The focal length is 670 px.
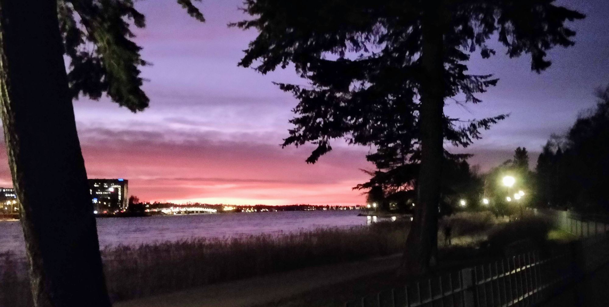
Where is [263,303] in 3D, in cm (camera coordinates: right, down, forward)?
(-79, 290, 1295)

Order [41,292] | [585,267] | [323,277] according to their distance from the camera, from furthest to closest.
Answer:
[323,277], [585,267], [41,292]

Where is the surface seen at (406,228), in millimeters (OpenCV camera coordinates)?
(4545, 3363, 29797)

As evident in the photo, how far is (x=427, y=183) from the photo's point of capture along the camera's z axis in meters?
15.0

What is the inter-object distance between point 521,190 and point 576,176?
1481cm

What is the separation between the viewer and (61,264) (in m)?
6.96

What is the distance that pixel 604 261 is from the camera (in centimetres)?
1673

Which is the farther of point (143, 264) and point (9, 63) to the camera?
point (143, 264)

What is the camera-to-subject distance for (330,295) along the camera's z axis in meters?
12.8

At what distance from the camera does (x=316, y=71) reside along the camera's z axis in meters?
16.4

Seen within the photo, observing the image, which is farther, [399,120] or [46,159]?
[399,120]

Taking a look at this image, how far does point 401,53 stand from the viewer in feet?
53.8

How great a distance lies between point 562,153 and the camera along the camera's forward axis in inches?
2702

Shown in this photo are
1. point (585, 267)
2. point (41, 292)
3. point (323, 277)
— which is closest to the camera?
point (41, 292)

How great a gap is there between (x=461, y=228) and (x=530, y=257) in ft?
99.4

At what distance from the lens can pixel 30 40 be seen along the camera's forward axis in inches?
278

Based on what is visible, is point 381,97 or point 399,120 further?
point 399,120

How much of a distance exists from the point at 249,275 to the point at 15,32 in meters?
13.2

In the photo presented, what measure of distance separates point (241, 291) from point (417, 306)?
941 centimetres

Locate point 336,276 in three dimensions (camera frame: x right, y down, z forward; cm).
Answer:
(85, 326, 1778)

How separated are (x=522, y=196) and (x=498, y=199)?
530cm

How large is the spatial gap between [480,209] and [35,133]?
73.7m

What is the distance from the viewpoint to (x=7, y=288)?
1470cm
